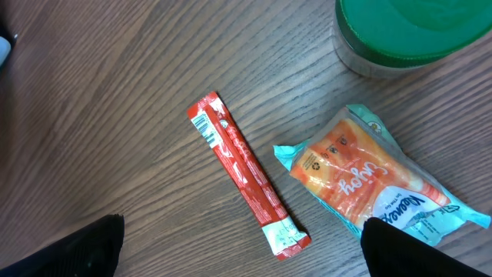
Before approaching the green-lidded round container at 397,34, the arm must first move 6.5 cm right and 6.7 cm up.
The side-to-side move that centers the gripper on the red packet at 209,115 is 3.1 cm left.
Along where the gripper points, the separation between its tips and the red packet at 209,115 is 13.6 cm.
